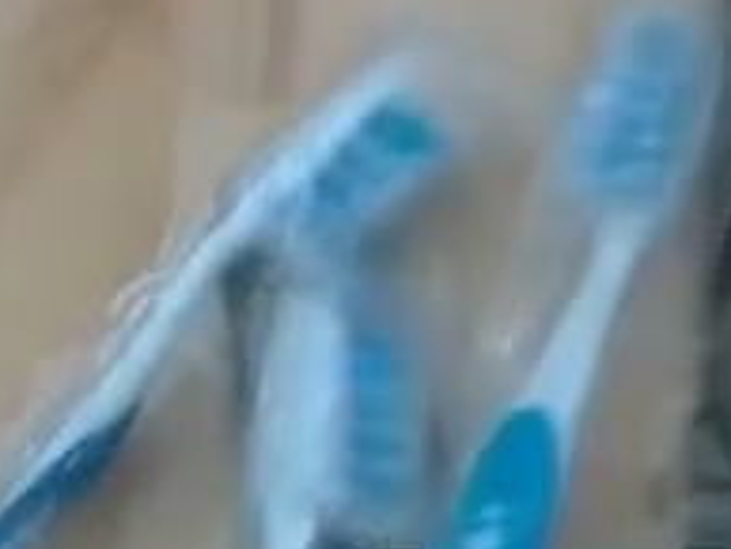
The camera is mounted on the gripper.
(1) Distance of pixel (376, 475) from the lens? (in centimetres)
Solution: 17.3cm
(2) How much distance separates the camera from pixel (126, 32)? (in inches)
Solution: 9.3in
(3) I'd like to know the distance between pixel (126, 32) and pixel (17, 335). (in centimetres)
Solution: 6.2cm
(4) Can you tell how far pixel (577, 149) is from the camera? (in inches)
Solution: 7.8in
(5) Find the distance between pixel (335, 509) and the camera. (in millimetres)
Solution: 172mm
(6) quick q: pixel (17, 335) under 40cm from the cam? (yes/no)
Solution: yes
